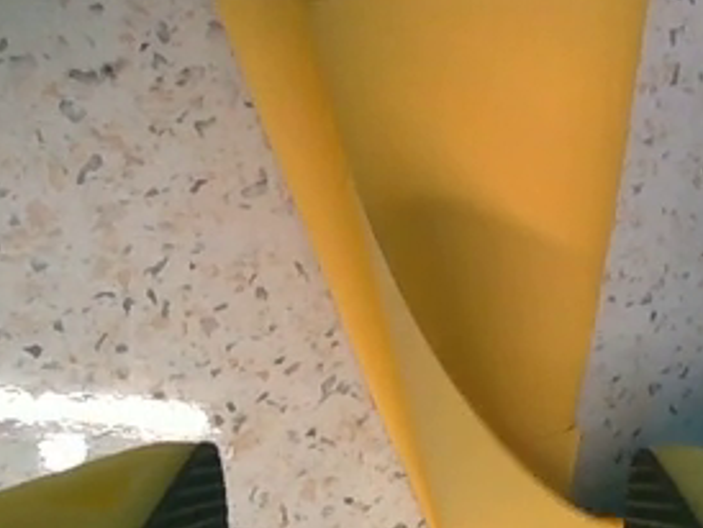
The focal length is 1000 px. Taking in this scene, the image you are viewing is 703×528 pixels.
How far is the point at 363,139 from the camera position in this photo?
6.36 inches

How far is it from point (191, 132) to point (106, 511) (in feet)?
0.274

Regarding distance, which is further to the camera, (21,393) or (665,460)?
(21,393)

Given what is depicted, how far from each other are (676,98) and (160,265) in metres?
0.112

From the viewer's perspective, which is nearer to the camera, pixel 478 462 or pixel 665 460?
pixel 665 460

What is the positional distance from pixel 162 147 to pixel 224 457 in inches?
2.36

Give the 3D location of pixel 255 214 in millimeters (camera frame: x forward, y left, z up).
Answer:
(164, 15, 8)

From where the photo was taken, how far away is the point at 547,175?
183mm

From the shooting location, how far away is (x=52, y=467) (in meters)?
0.166

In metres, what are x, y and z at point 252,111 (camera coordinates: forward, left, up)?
(0.156, 0.015, 0.024)

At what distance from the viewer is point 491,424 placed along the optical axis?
7.91 inches

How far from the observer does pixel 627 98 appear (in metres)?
0.190

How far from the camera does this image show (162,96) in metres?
0.148

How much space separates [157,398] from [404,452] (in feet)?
0.179

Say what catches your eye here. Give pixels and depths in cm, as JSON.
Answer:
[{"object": "paper", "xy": [473, 167], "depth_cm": 17.4}]

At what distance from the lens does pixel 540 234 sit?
7.42 inches

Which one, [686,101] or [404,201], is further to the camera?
[686,101]

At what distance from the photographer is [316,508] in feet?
0.652
